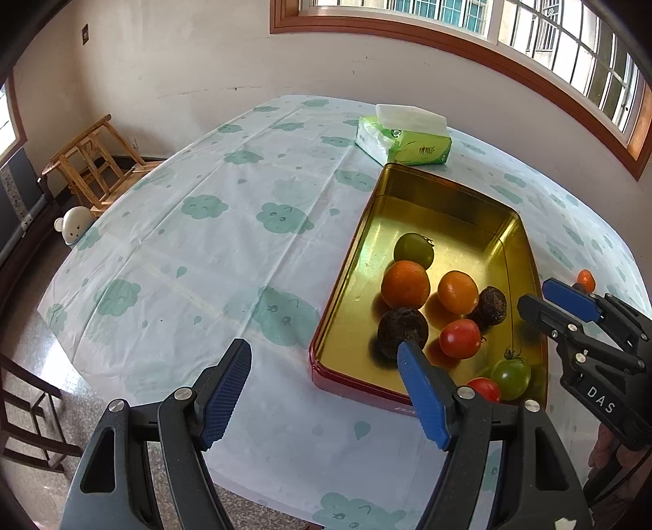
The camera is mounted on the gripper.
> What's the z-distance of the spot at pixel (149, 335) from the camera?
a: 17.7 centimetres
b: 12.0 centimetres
a
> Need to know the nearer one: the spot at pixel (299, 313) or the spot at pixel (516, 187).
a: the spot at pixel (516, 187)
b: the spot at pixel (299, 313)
b
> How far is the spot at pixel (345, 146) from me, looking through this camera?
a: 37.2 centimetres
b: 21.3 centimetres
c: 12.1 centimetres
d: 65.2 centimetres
a
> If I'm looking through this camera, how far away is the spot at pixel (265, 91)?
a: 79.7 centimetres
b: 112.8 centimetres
a
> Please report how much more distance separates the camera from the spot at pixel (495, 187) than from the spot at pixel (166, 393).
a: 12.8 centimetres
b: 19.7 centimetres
b
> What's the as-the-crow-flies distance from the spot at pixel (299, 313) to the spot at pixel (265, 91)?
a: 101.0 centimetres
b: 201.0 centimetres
a
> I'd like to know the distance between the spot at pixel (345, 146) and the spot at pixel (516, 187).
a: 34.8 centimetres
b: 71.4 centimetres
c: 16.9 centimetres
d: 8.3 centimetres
a
